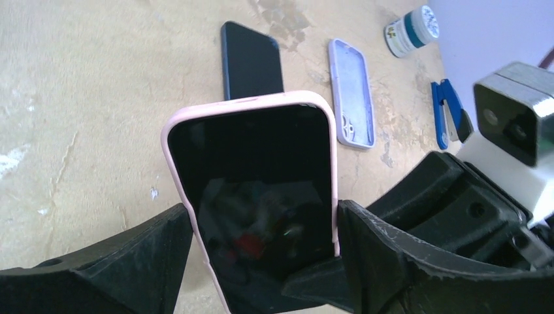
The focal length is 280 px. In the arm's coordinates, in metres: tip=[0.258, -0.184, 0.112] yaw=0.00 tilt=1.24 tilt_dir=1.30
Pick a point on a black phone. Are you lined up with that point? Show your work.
Black phone: at (252, 60)
Spot straight below the gripper: (266, 207)
Offset right in the picture ≈ 0.039 m (measured parallel to the ground, though from here the point appears left of the landing spot)
Offset up in the picture ≈ 0.162 m
Picture right, in the arm's axes = (cos(yaw), sin(yaw)) = (cos(0.00), sin(0.00)) = (1.000, 0.000)
Picture up, in the arm's axes = (-sin(yaw), cos(yaw)) = (0.000, 1.000)
Move = offset right × picture right + offset up × picture up = 0.039 × (1.000, 0.000) + 0.162 × (0.000, 1.000) = (0.039, 0.162) m
Goal = tip + move = (0.258, -0.184) + (0.039, 0.162) = (0.297, -0.022) m
Distance to move = √(0.039² + 0.162²) = 0.167 m
Lined up (within 0.02 m)? 0.167 ≥ 0.02, so no
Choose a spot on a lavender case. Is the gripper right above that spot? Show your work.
Lavender case: at (351, 101)
Spot straight below the gripper: (266, 207)
Offset right in the picture ≈ 0.206 m
Offset up in the picture ≈ 0.177 m
Picture right, in the arm's axes = (cos(yaw), sin(yaw)) = (cos(0.00), sin(0.00)) = (1.000, 0.000)
Picture up, in the arm's axes = (-sin(yaw), cos(yaw)) = (0.000, 1.000)
Move = offset right × picture right + offset up × picture up = 0.206 × (1.000, 0.000) + 0.177 × (0.000, 1.000) = (0.206, 0.177) m
Goal = tip + move = (0.258, -0.184) + (0.206, 0.177) = (0.464, -0.007) m
Distance to move = √(0.206² + 0.177²) = 0.272 m
Lined up (within 0.02 m)? 0.272 ≥ 0.02, so no
